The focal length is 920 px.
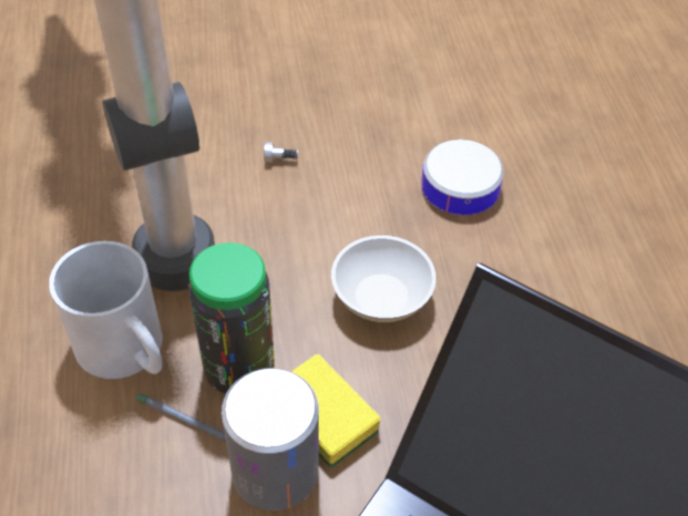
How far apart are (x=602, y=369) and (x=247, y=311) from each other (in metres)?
0.276

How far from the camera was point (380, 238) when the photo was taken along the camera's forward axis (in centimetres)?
90.5

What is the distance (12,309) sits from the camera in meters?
0.882

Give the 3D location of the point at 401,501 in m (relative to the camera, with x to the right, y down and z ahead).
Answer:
(0.048, 0.201, 0.754)

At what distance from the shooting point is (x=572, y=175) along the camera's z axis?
1.016m

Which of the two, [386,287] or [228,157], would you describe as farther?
[228,157]

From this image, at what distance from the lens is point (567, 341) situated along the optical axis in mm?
676

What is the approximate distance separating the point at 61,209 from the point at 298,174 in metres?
0.252

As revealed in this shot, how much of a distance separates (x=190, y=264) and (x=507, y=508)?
372 millimetres

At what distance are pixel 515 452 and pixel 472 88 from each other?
1.742 feet

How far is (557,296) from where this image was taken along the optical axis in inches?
35.77

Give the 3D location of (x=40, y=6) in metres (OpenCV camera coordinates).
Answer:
(-0.386, -0.320, 1.184)

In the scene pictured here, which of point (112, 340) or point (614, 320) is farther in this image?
point (614, 320)

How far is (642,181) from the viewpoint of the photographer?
1.013 metres

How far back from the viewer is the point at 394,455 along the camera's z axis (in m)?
0.759

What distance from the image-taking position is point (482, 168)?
0.969m
